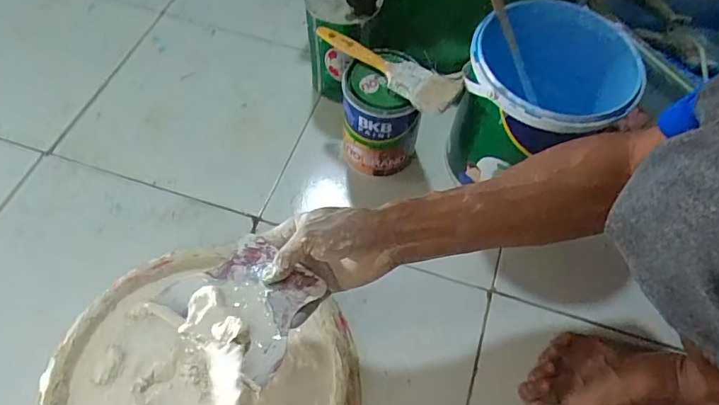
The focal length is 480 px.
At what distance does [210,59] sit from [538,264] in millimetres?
544

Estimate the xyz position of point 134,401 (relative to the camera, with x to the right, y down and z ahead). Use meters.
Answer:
(-0.226, 0.201, 0.486)

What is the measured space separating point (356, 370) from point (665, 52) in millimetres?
658

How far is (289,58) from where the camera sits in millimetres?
737

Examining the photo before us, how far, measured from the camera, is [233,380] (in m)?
0.340

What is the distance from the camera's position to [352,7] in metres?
0.597

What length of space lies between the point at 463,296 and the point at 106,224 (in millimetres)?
444

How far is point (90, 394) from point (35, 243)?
21.2 cm

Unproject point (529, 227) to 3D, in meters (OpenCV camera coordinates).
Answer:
(0.151, 0.023, 0.421)

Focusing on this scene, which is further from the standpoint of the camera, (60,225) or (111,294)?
(60,225)

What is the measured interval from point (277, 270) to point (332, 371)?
0.150 m

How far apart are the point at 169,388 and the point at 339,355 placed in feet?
0.580

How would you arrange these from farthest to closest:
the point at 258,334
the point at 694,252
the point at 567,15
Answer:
the point at 567,15 > the point at 258,334 > the point at 694,252

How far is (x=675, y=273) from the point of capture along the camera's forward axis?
22.6 centimetres

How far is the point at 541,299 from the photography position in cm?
56.2

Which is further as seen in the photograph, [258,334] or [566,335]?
[566,335]

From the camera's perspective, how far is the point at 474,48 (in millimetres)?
507

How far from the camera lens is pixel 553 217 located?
0.417 meters

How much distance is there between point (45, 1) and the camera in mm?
792

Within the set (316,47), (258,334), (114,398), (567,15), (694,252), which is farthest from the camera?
(316,47)

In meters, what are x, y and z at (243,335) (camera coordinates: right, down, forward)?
(-0.093, 0.107, 0.383)

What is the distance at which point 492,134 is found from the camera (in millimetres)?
531

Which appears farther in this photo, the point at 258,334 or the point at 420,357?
the point at 420,357
